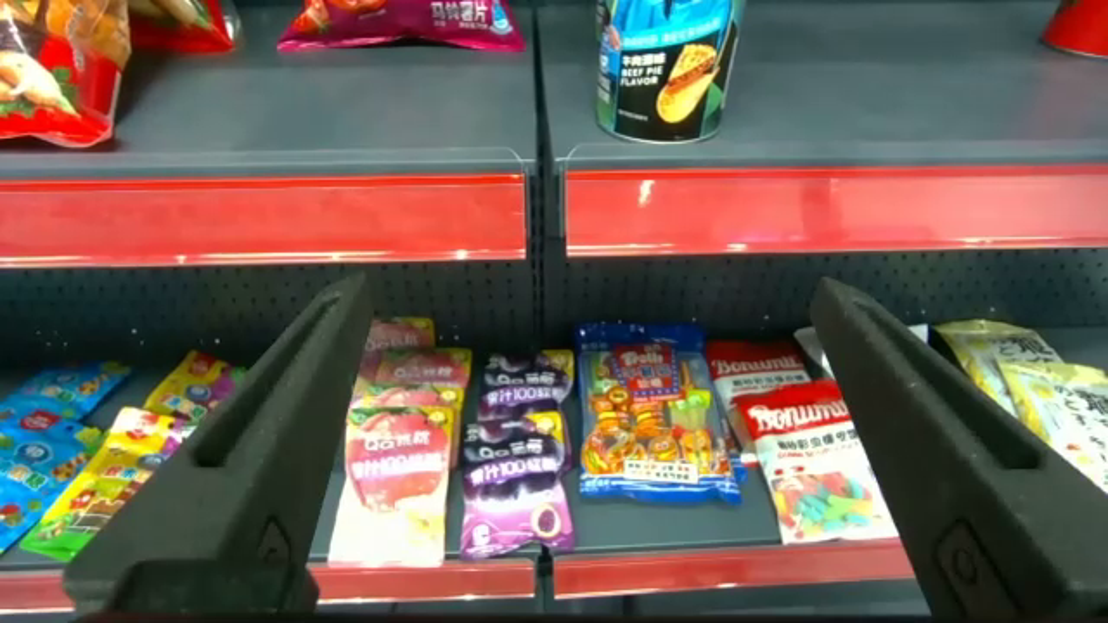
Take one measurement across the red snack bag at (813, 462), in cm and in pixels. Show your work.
Real span ≈ 16.3 cm
Edge pixels: (787, 386), (839, 537)
Span in pixels = √((839 - 787)² + (537 - 386)²) = 160 px
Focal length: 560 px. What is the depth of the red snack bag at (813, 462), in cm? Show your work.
Depth = focal length · real span / span in pixels = 560 · 16.3 / 160 = 57.0 cm
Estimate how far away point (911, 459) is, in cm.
9.1
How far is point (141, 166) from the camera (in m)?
0.25
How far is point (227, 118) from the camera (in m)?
0.29
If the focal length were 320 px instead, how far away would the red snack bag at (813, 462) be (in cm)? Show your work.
Depth = focal length · real span / span in pixels = 320 · 16.3 / 160 = 32.6 cm
